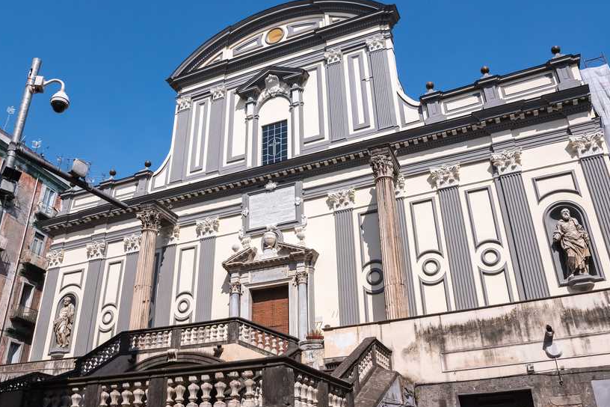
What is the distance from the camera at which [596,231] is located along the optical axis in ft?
53.8

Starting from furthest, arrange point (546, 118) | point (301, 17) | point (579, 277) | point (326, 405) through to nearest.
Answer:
1. point (301, 17)
2. point (546, 118)
3. point (579, 277)
4. point (326, 405)

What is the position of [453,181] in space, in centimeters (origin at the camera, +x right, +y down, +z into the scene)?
(550, -82, 1919)

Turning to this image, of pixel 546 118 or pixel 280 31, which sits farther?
pixel 280 31

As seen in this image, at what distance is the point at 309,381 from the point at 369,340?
356 centimetres

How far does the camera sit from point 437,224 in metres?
18.8

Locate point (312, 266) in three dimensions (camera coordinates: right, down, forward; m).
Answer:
(0.30, 2.41, 19.95)

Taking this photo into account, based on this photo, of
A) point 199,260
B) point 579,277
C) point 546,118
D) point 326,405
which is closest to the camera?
point 326,405

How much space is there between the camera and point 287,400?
7580 mm

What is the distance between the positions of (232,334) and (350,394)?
18.1 feet

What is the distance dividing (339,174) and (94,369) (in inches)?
451

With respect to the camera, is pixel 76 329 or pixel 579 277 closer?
pixel 579 277

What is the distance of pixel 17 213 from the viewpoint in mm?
27891

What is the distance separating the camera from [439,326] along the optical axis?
1266 centimetres

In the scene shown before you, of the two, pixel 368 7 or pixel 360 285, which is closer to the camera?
pixel 360 285

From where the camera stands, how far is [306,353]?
520 inches

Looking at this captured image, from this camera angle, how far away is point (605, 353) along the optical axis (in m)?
11.4

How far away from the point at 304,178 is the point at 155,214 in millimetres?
6715

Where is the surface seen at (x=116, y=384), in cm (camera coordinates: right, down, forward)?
(-317, 304, 878)

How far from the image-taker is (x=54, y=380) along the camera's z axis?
362 inches

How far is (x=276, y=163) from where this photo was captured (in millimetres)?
22328

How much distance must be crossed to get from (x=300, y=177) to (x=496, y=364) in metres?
11.9

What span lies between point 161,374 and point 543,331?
8.60m
